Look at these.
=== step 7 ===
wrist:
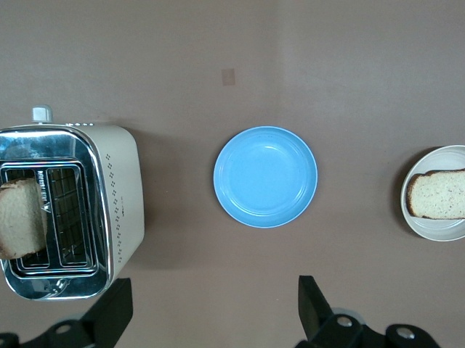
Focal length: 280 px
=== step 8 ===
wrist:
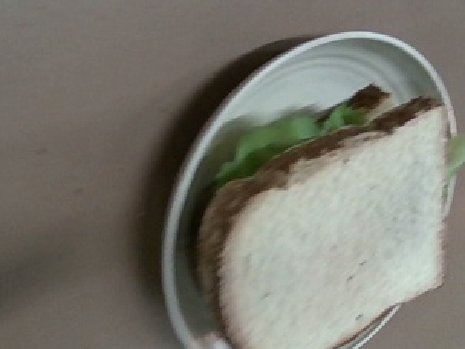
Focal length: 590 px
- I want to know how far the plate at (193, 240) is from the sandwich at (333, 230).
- about 2.6 inches
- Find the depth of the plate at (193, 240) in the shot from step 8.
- about 11.4 inches
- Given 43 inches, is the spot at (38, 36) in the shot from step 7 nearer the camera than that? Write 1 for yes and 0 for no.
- 1
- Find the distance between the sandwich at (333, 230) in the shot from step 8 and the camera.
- about 11.0 inches
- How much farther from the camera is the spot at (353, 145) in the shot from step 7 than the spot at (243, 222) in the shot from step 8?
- 11.8 inches
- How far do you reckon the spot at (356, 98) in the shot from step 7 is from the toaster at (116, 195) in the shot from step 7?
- about 18.0 inches
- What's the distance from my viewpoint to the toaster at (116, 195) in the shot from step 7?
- about 16.1 inches
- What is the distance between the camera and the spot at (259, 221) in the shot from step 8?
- about 10.0 inches
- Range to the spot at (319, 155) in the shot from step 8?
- about 10.5 inches
